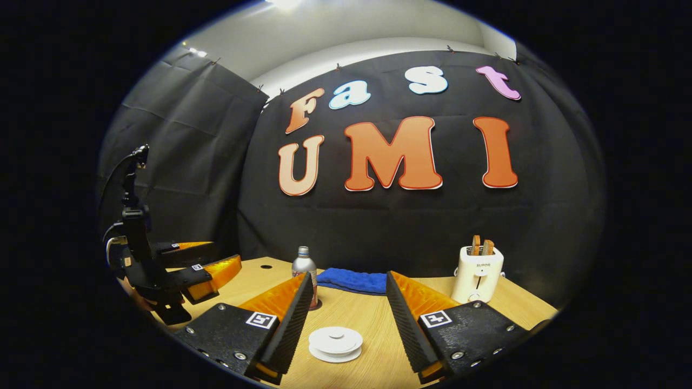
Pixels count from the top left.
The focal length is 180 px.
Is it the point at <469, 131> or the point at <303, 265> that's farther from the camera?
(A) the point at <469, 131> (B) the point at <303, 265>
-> (A) the point at <469, 131>
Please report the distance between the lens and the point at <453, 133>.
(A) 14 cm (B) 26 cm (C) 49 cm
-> (C) 49 cm
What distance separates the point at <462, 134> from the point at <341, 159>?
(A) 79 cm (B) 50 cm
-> (B) 50 cm
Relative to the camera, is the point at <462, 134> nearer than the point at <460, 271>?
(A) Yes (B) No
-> (B) No
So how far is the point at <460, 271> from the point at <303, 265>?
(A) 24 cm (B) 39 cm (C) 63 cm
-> (B) 39 cm
